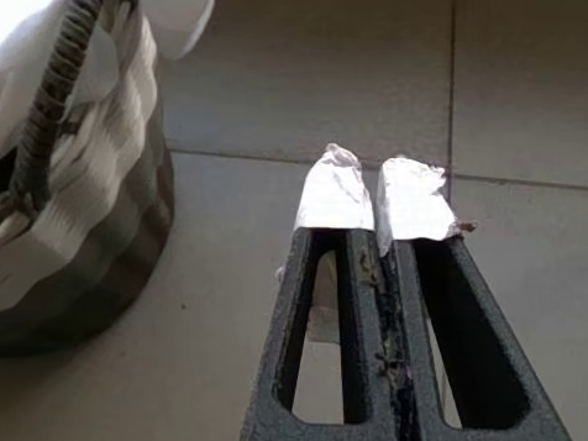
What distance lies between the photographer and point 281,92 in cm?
76.0

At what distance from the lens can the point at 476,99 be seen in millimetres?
756

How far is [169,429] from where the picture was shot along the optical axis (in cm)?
66.4

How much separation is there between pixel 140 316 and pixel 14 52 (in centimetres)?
39.8

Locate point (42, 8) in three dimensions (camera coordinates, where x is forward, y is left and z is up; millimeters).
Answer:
(316, 98, 83)

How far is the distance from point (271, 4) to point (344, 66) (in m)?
0.098

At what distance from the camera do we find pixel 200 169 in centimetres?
73.7

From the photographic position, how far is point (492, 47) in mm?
773

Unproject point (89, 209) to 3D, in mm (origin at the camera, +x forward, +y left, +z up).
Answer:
(438, 110, 6)

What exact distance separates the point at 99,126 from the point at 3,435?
380mm

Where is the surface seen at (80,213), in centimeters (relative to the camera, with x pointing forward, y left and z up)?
(42.9, 11.3, 0.4)

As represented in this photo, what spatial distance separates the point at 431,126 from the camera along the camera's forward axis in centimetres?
74.8

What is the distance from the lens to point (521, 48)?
2.532 ft

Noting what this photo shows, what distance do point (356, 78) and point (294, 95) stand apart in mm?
61

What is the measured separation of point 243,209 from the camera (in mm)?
723

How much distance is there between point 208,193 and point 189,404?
0.186 meters

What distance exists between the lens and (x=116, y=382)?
0.674 m
